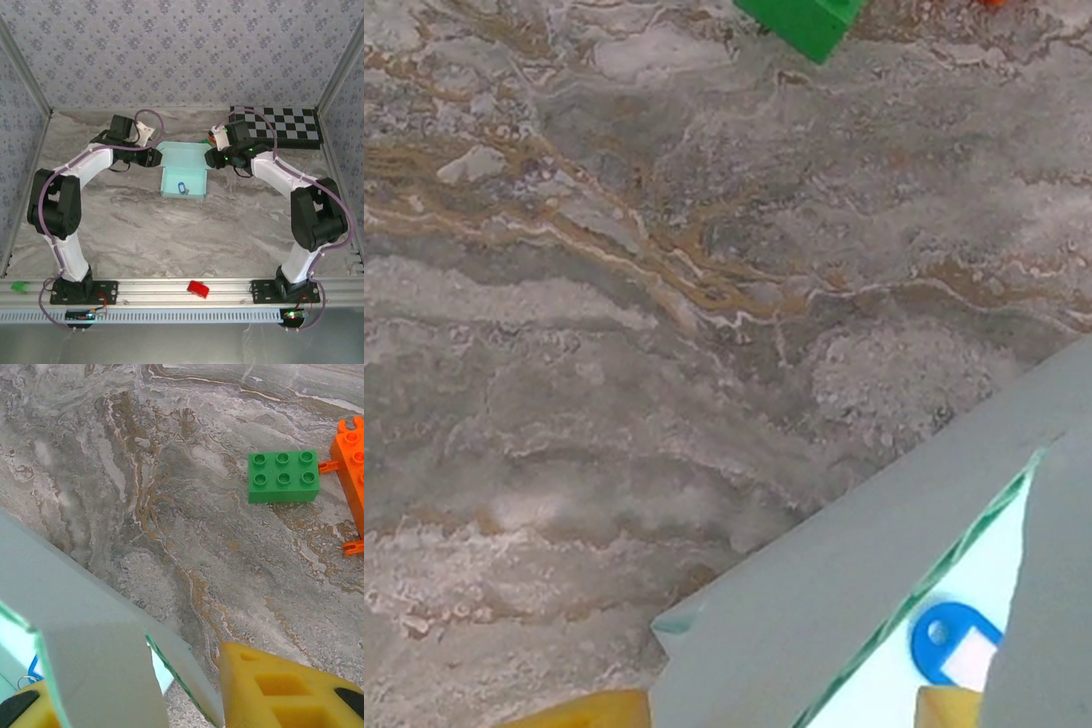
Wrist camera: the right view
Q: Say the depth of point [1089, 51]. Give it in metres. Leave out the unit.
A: 0.299
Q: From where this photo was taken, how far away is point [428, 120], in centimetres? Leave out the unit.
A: 20.9
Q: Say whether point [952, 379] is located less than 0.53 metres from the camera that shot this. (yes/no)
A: Yes.
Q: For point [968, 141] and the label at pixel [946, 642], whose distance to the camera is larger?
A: point [968, 141]
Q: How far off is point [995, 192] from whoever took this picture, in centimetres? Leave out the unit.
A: 26.5
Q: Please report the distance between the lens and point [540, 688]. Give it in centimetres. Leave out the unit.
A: 18.0
